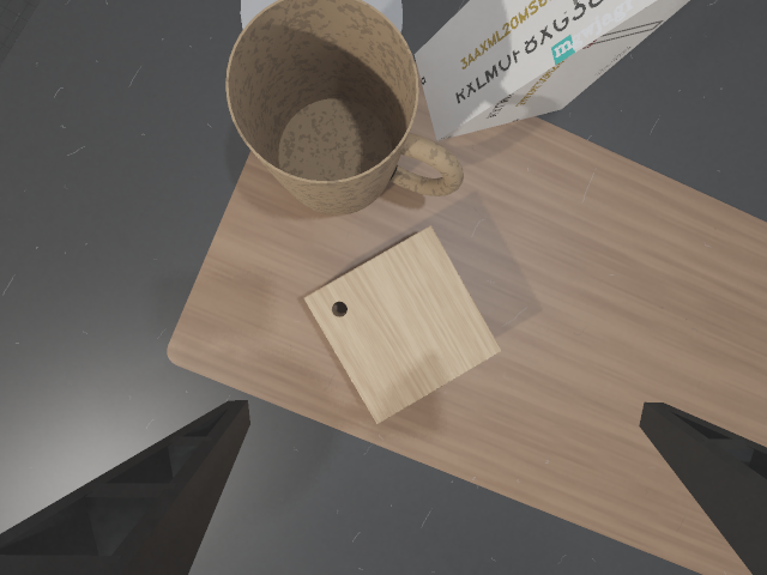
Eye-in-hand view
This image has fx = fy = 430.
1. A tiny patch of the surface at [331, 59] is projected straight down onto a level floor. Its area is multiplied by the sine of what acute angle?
1°.
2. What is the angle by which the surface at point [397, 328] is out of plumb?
90°.
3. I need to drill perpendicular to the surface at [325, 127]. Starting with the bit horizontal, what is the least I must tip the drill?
90°.
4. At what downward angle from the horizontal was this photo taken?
87°.
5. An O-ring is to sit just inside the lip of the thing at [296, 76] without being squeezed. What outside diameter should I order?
7.5 cm.
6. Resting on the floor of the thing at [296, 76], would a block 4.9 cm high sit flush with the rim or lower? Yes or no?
Yes.
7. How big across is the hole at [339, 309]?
0.9 cm.
